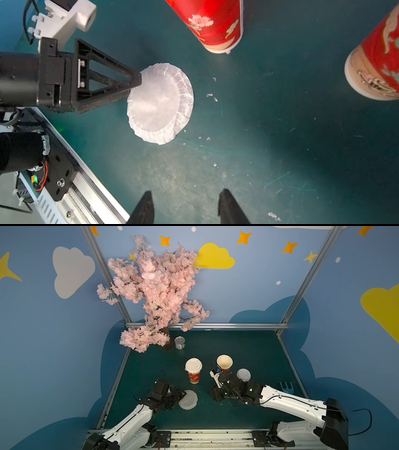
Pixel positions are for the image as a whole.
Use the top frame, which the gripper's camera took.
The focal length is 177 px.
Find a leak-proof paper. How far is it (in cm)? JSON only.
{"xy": [161, 106], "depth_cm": 26.9}
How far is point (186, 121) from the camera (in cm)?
25.2
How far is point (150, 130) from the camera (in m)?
0.269
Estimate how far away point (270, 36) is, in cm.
22.9
